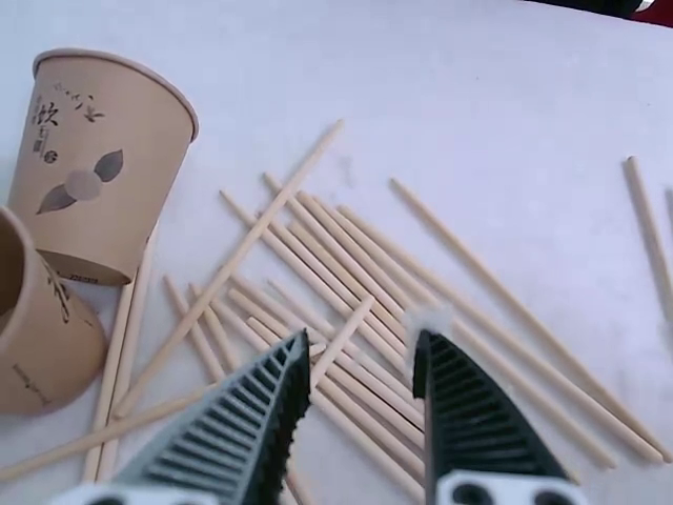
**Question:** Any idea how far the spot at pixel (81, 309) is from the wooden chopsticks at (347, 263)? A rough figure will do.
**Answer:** 11 centimetres

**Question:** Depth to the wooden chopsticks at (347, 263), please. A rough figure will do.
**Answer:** 22 centimetres

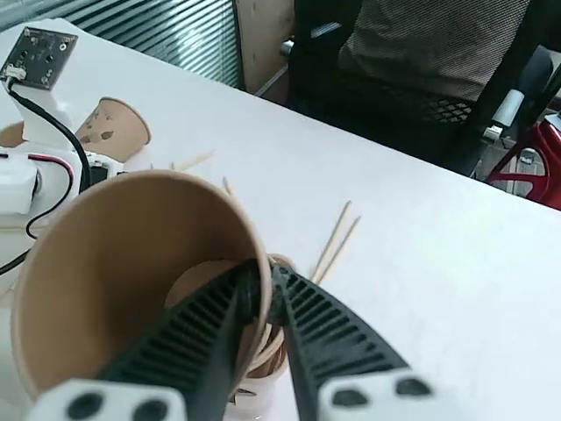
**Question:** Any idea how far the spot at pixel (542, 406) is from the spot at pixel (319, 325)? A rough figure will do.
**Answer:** 37 centimetres

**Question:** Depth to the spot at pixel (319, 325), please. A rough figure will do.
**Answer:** 10 centimetres

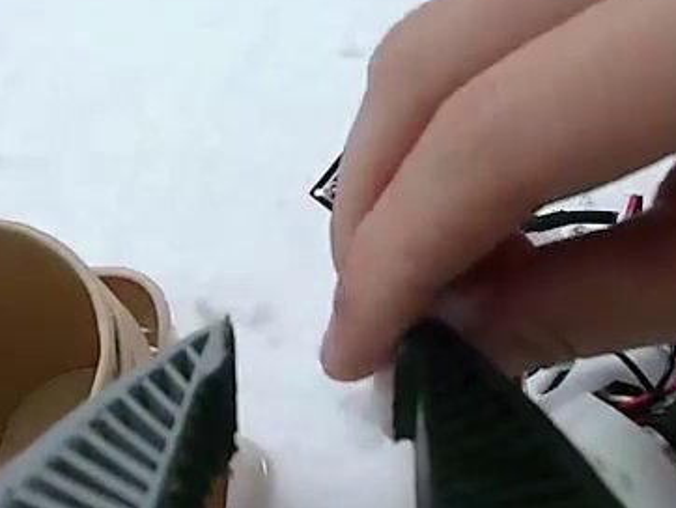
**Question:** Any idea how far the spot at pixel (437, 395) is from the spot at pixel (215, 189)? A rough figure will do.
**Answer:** 27 centimetres

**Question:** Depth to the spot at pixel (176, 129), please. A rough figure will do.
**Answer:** 39 centimetres

